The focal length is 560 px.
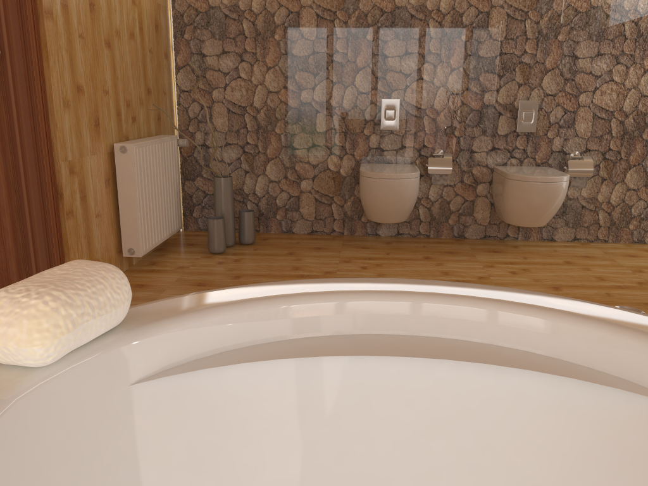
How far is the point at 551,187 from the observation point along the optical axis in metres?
3.24

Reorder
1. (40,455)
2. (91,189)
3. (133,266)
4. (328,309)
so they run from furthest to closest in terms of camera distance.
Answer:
(133,266)
(91,189)
(328,309)
(40,455)

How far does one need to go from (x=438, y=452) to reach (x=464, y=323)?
179mm

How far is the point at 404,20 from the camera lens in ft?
11.6

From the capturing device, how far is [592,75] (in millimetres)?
3538

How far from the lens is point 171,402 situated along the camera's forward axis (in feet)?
2.12

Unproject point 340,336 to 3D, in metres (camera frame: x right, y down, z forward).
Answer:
(0.02, 0.12, 0.73)

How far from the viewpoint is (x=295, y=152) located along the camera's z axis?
150 inches

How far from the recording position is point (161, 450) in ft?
2.11

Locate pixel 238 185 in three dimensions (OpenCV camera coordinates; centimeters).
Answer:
(-60, -40, 390)

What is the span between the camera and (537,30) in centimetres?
350

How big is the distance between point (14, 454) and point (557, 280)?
2962 mm

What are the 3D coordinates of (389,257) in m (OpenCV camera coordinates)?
(0.40, 0.09, 3.42)

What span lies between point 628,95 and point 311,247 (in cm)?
223

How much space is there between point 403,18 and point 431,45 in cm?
25

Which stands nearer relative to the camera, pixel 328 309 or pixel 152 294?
pixel 328 309

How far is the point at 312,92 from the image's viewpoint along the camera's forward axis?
370 centimetres

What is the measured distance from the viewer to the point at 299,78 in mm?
3684

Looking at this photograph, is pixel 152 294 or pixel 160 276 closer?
pixel 152 294

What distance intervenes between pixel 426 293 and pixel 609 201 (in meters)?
3.48

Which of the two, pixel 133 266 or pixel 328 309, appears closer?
pixel 328 309

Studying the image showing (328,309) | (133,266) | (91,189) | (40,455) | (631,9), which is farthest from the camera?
(631,9)

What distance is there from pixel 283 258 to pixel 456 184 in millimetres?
1298
